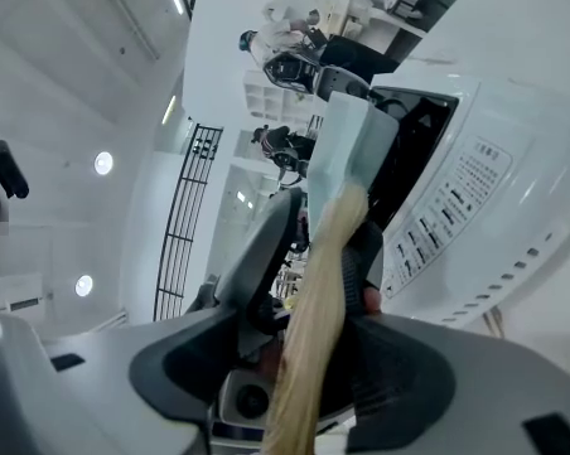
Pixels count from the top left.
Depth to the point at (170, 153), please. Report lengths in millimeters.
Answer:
Depth: 4165 millimeters.
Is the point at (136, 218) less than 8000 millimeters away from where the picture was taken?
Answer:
yes
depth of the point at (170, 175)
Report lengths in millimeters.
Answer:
Roughly 4179 millimeters.
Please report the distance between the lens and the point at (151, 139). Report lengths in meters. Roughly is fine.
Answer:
4.00 meters or so.
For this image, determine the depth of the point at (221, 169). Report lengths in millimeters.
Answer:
Depth: 4229 millimeters.
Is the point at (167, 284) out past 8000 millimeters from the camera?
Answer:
no
